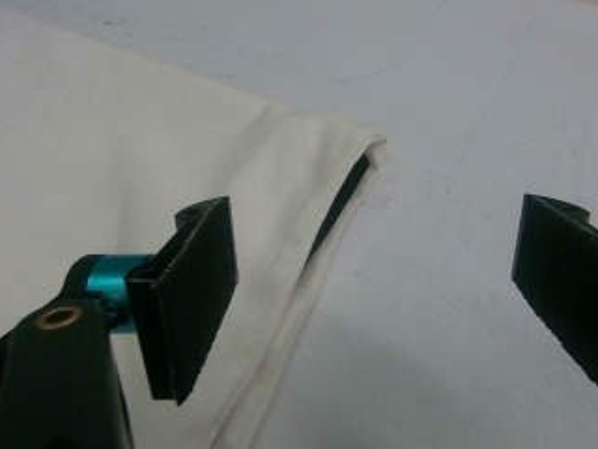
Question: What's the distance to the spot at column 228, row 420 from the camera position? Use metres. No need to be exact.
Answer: About 0.13 metres

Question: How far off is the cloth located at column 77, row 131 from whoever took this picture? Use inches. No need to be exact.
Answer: About 9 inches

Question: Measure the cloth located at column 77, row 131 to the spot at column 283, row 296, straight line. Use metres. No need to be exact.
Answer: About 0.17 metres

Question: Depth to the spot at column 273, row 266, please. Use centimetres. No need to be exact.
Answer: About 17 centimetres

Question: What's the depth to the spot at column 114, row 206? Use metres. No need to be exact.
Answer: About 0.20 metres

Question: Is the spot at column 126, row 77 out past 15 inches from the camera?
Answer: No

